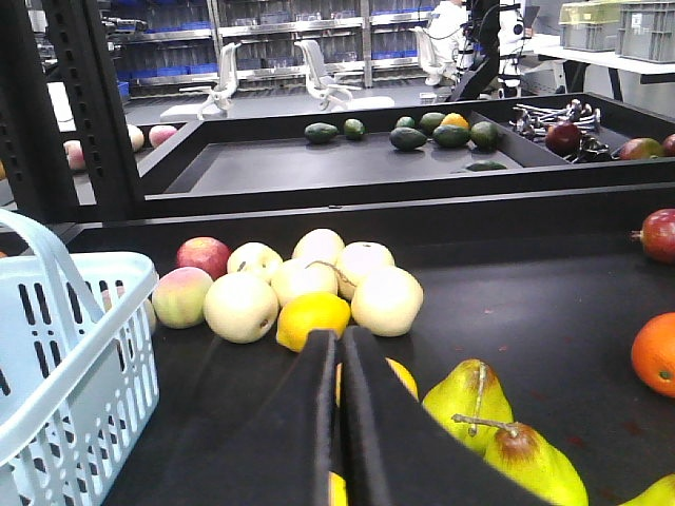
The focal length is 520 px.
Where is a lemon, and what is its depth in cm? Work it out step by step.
Pixel: (314, 310)
Opposite edges: (278, 331), (348, 305)
Size in the image = √((348 − 278)² + (331 − 305)²) = 75 px
Real size ≈ 8.6 cm
Distance = focal length × real size ÷ size in the image = 520 × 8.6 ÷ 75 = 59.6 cm
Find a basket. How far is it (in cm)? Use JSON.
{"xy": [78, 374], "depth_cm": 35.3}
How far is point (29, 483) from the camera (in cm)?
32.4
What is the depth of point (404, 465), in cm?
6.7
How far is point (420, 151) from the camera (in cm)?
135.8
